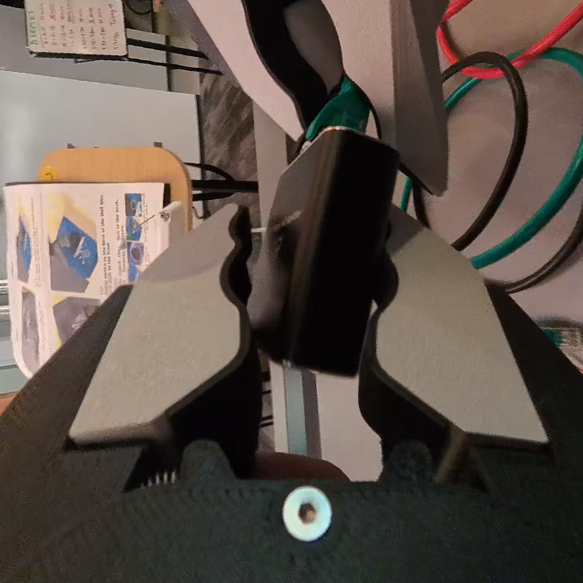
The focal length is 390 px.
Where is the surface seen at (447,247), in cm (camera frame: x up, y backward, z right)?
(1.3, -10.1, 4.1)

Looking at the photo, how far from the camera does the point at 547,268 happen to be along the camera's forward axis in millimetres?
211

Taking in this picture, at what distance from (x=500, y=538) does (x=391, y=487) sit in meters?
0.013

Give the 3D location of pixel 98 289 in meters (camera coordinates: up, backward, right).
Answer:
(0.009, -0.506, -0.240)

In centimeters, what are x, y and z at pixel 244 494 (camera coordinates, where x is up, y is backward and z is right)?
(-2.5, -5.5, -0.6)

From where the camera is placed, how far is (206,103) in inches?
174.87

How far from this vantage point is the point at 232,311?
0.086 m

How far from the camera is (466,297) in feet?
0.284

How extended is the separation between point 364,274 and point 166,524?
0.060m

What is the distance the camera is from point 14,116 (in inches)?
155.35

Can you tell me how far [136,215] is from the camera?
457 millimetres

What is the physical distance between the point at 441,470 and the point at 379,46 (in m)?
0.094

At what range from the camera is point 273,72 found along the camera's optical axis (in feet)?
0.388

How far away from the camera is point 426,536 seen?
51mm

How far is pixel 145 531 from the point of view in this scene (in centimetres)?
5.3
